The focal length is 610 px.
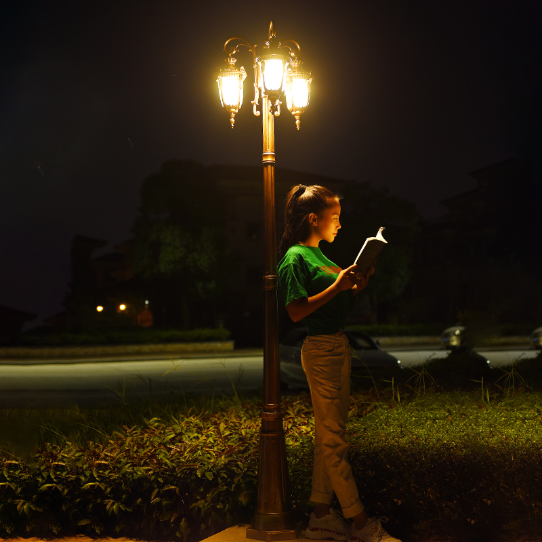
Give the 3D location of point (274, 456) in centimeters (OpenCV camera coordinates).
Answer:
(2, 125, 413)

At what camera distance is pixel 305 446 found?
4.61 metres

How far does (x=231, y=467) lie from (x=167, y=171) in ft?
93.5

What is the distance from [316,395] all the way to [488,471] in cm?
127

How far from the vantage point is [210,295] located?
3238 centimetres

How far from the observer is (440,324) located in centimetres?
3173

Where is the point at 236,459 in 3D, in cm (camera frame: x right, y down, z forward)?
(-26, 141, 457)

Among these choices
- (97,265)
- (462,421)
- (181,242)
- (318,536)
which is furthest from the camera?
(97,265)

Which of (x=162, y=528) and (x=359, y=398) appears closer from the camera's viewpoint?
(x=162, y=528)

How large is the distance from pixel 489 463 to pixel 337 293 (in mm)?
1567

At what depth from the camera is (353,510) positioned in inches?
148

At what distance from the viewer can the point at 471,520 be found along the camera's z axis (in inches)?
163

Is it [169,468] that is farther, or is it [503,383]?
[503,383]

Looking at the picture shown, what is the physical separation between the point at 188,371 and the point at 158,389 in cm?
382

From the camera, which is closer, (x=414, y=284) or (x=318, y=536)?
(x=318, y=536)

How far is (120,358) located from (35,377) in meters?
6.45

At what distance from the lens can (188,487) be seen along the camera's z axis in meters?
4.46

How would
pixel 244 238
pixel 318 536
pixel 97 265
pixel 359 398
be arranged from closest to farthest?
pixel 318 536 < pixel 359 398 < pixel 244 238 < pixel 97 265

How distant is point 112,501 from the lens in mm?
4500

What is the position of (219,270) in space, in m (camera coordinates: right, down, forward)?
(-2.68, -0.02, 32.12)

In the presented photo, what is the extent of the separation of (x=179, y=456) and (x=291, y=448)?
897mm

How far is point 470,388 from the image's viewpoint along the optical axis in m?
7.29

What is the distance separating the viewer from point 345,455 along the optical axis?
3.86 m
